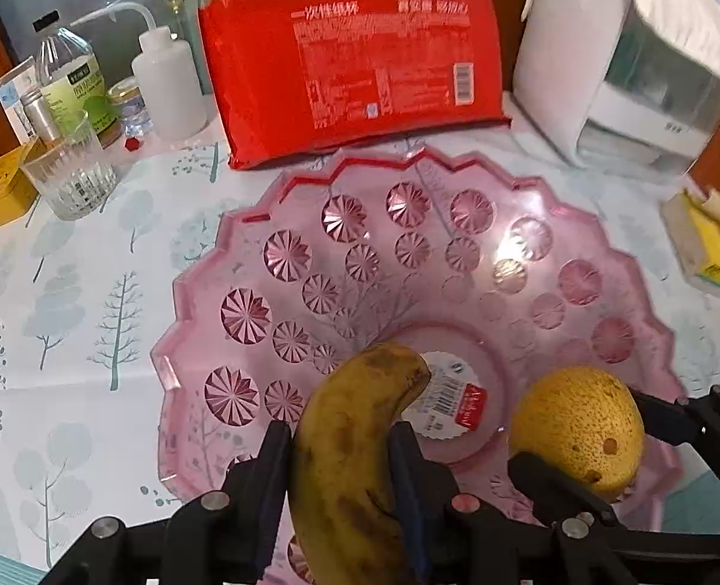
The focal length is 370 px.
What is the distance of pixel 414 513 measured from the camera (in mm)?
75

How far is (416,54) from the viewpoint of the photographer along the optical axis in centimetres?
27.4

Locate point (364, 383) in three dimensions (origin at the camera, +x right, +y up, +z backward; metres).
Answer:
(0.002, -0.033, -0.133)

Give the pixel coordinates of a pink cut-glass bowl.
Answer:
(397, 244)

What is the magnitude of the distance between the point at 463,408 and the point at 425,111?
0.259m

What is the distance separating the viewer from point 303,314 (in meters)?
0.209

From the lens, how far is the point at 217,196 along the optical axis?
29.5cm

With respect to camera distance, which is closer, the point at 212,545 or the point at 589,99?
the point at 212,545

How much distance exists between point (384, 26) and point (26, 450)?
0.430 m

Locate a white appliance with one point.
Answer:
(620, 51)

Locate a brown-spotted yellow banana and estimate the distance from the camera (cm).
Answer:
(358, 491), 9.7 cm

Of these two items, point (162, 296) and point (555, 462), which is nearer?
point (555, 462)

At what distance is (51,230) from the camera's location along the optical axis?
0.908 feet

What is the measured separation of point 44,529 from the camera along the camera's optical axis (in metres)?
0.139

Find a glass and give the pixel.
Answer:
(72, 172)

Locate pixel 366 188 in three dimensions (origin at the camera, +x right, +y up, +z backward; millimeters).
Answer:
(4, 65, -225)

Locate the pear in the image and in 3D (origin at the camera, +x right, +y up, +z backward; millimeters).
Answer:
(578, 431), at (86, -50, -118)

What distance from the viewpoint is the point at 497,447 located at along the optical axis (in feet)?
0.635

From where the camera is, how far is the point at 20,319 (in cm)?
22.2

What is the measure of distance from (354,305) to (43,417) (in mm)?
240

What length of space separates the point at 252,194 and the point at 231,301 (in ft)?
0.482

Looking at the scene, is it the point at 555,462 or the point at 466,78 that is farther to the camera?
the point at 466,78
